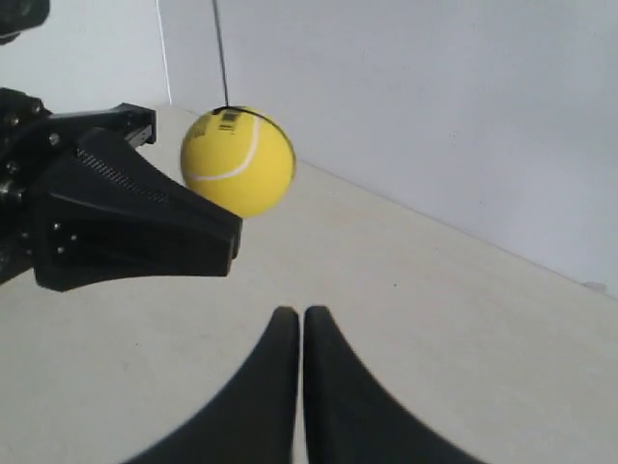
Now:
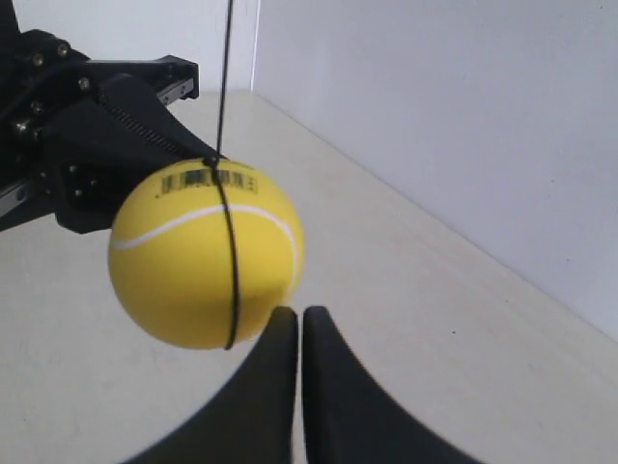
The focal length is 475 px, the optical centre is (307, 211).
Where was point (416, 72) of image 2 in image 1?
[320, 62]
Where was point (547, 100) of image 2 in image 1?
[435, 67]
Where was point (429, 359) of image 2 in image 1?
[378, 315]
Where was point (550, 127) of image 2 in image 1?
[443, 90]
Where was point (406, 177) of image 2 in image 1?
[332, 159]
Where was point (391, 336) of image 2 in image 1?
[342, 304]
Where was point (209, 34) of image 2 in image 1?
[115, 57]
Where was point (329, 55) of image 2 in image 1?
[238, 58]
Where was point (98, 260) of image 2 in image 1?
[50, 297]
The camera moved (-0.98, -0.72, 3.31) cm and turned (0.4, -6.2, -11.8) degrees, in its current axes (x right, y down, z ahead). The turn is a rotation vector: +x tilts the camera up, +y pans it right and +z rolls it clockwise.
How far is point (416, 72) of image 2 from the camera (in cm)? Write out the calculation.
Same point in image 1: (320, 62)
Lens distortion: small
Corrected for the turn = (320, 62) rotated by (-0.4, 6.2, 11.8) degrees = (402, 75)
Disparity in x = 402 − 416 = -14 px
Pixels from centre = 402 − 307 = 95 px
Depth = (focal length × move right − pixels from centre × move ahead) / disparity = (475 × (-0.98) − 95 × 3.31) / (-14) = (-465.5 − 314.45) / (-14) = -779.95 / (-14) = 55.7 cm
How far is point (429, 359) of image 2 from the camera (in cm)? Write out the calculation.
Same point in image 1: (378, 315)
Lens distortion: small
Corrected for the turn = (378, 315) rotated by (-0.4, 6.2, 11.8) degrees = (408, 339)
Disparity in x = 408 − 429 = -21 px
Pixels from centre = 408 − 307 = 101 px
Depth = (focal length × move right − pixels from centre × move ahead) / disparity = (475 × (-0.98) − 101 × 3.31) / (-21) = (-465.5 − 334.31) / (-21) = -799.81 / (-21) = 38.1 cm
